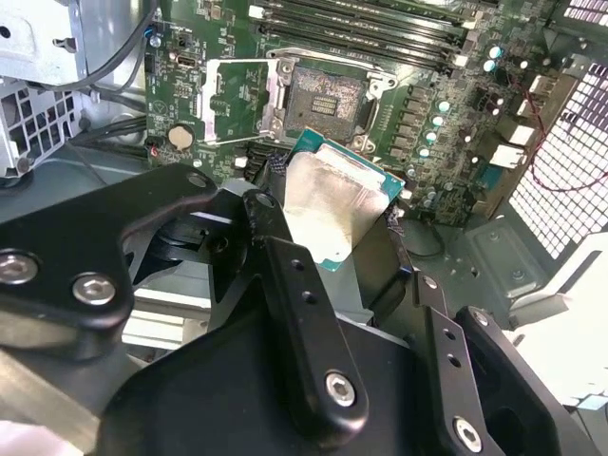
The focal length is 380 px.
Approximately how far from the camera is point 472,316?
10.9 centimetres

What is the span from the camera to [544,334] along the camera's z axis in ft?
0.79

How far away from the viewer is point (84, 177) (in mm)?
318

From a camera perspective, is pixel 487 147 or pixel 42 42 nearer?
pixel 42 42

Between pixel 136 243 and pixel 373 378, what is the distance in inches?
2.27

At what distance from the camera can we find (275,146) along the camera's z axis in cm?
32.6

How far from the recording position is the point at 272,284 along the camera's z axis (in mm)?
81

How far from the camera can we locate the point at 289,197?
144 millimetres

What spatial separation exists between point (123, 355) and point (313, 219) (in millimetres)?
96

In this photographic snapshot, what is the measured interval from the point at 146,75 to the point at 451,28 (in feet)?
0.76

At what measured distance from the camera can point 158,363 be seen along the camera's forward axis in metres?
0.06

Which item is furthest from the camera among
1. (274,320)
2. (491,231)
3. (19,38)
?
(491,231)

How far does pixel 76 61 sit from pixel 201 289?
151 mm

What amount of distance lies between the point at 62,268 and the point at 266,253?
4.1 cm

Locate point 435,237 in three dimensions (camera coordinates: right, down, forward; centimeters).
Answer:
(12.3, 1.0, 34.8)

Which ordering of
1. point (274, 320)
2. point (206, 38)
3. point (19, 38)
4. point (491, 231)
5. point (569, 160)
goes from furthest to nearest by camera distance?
1. point (491, 231)
2. point (206, 38)
3. point (569, 160)
4. point (19, 38)
5. point (274, 320)

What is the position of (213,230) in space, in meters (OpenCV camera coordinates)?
(-0.025, 0.001, 0.105)

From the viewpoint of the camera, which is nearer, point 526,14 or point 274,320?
point 274,320

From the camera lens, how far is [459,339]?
92mm

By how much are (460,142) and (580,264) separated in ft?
0.45

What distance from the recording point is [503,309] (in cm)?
25.3

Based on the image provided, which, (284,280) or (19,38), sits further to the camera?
(19,38)

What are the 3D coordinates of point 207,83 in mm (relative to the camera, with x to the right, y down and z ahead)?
(-63, -96, 251)
